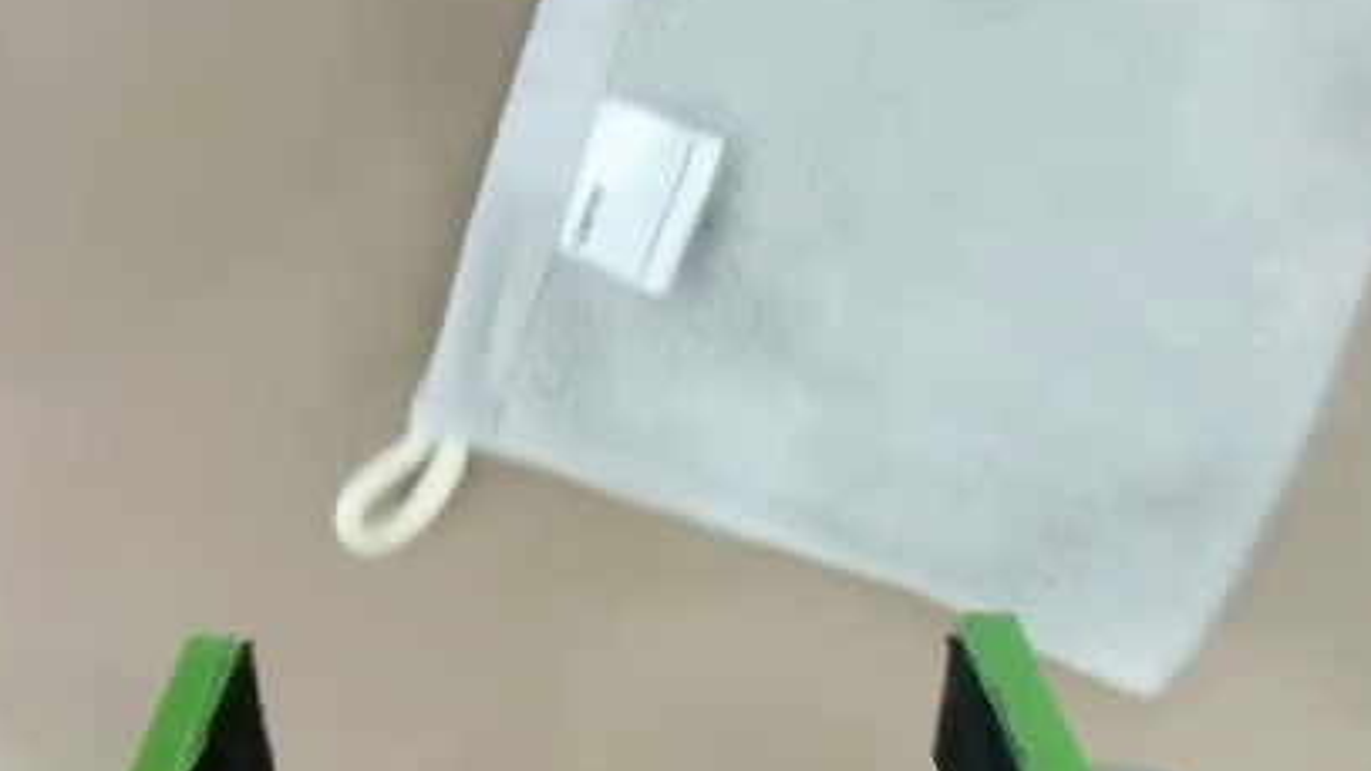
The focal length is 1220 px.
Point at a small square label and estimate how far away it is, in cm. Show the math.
Location: (641, 200)
Edge pixels: (608, 277), (667, 120)
Size in pixels = √((667 - 608)² + (277 - 120)²) = 168 px
Actual size ≈ 3.3 cm
Distance = focal length × actual size / size in pixels = 1220 × 3.3 / 168 = 24.0 cm
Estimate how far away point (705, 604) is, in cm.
25.9
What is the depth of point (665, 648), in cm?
26.3
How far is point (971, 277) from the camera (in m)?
0.23
